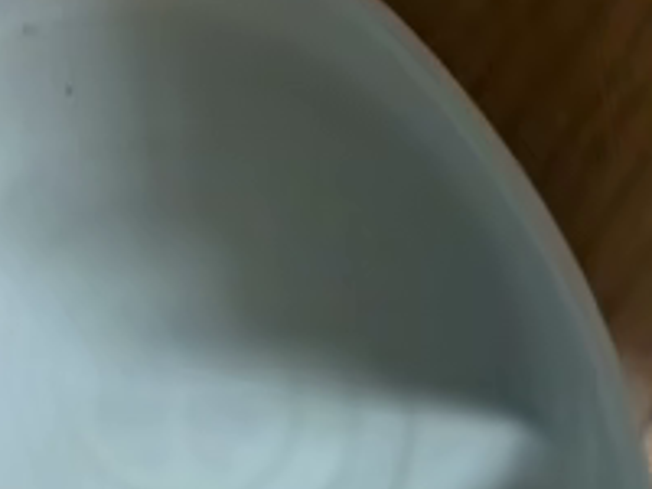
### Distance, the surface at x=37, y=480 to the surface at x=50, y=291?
1.0 in

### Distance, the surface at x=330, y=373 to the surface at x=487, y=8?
1.7 in

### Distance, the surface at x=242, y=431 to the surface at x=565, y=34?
2.3 in

